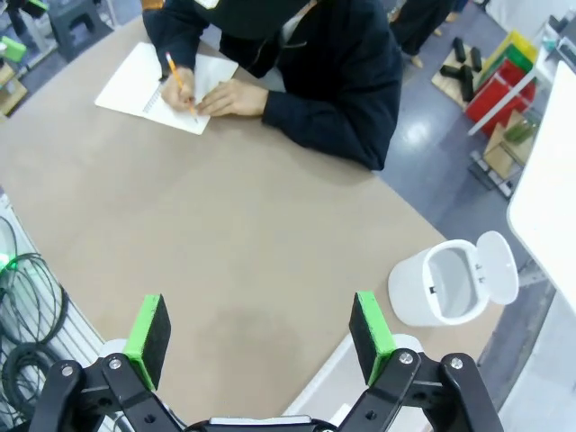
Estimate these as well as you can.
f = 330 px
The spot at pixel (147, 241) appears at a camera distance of 0.56m.
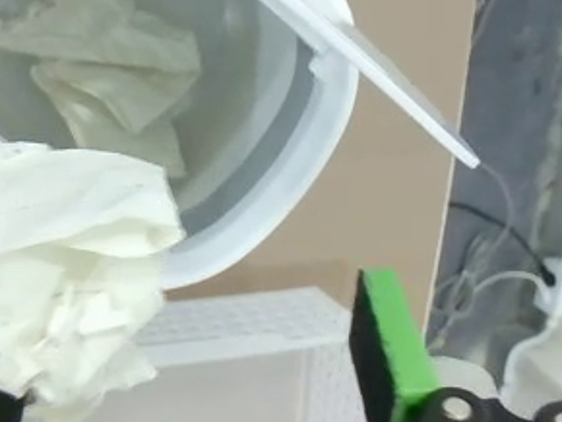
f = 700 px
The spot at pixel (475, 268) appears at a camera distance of 1.62m.
